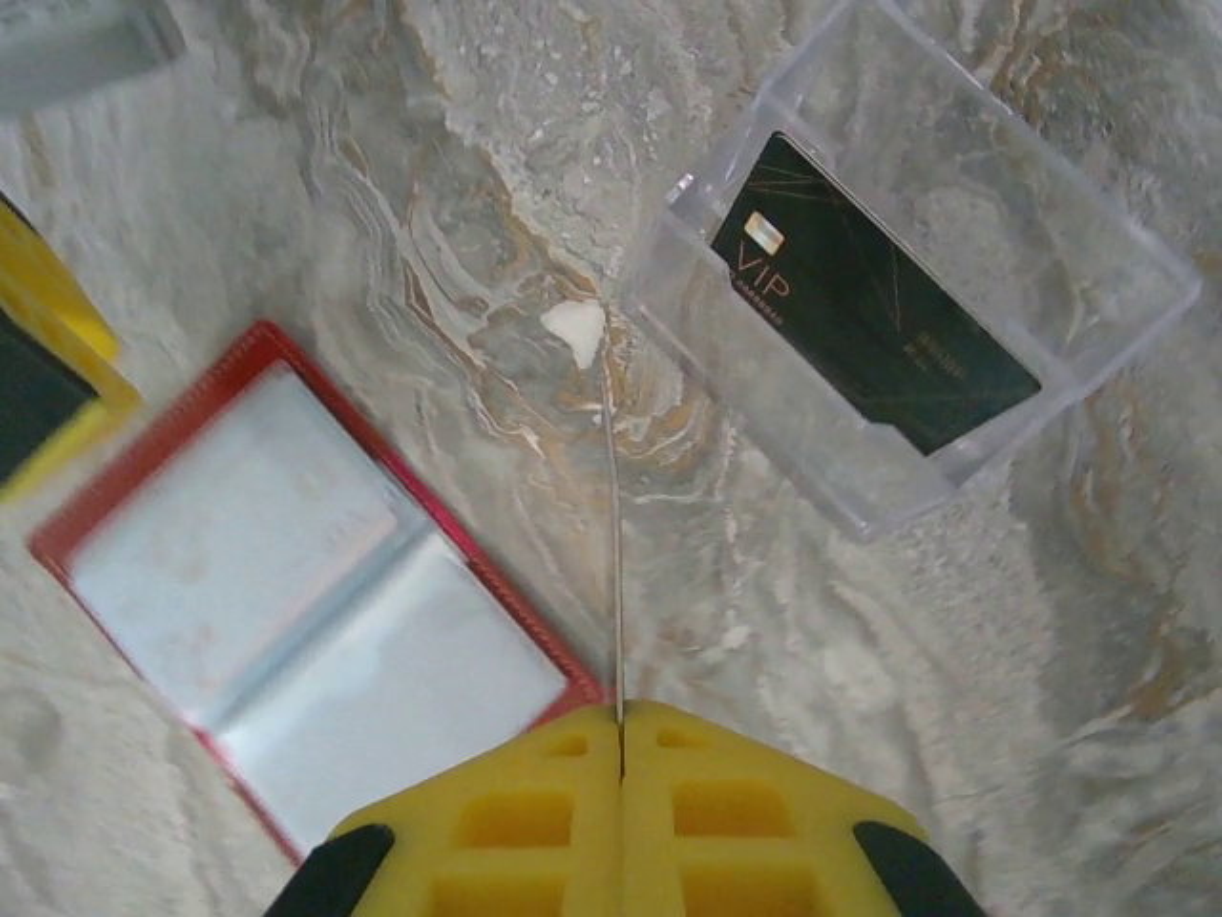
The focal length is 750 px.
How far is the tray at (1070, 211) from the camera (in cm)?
23.1
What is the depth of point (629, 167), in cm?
23.4
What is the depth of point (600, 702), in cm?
22.0
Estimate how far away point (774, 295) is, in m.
0.206
